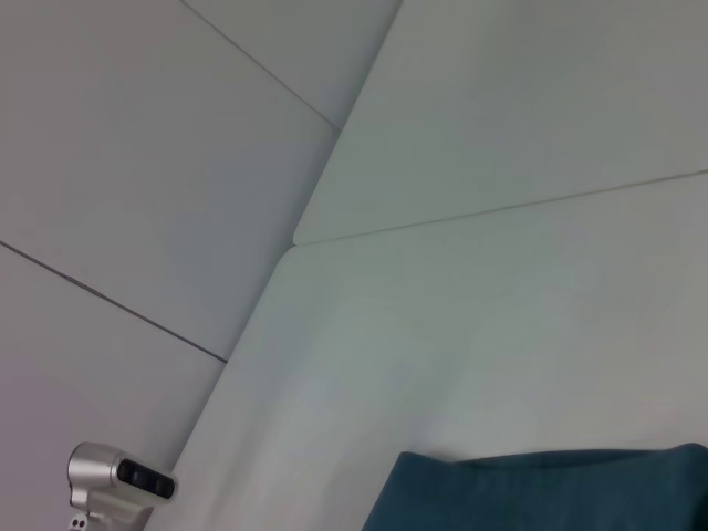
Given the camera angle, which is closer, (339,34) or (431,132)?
(431,132)

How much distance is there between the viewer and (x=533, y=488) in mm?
426

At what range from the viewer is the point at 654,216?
1.543 ft

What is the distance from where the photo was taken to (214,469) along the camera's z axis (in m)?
0.793

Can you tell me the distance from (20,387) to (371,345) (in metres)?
0.456

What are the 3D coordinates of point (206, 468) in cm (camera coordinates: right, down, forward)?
(-18.5, 24.0, 81.1)

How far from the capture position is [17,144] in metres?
0.817

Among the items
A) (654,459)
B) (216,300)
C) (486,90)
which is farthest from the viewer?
(216,300)

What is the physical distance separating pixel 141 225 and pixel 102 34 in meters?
0.246

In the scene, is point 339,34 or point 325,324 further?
point 339,34

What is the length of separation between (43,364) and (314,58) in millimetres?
585

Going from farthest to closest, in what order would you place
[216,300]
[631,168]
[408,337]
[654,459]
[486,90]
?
[216,300] → [486,90] → [408,337] → [631,168] → [654,459]

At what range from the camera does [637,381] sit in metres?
0.411

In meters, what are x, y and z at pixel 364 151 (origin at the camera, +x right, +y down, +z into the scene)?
(0.006, -0.164, 0.928)

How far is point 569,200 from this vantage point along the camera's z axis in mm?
545

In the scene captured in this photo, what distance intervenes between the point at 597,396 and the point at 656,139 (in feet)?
0.681

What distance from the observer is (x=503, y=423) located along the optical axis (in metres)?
0.474

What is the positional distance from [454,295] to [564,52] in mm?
272

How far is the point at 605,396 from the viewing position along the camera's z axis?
422 mm

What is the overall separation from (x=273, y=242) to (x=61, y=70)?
1.181 ft

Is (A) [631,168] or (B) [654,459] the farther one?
(A) [631,168]

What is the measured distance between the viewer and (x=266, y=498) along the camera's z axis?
2.195 feet

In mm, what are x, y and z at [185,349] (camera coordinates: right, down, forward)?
(-244, 112, 939)
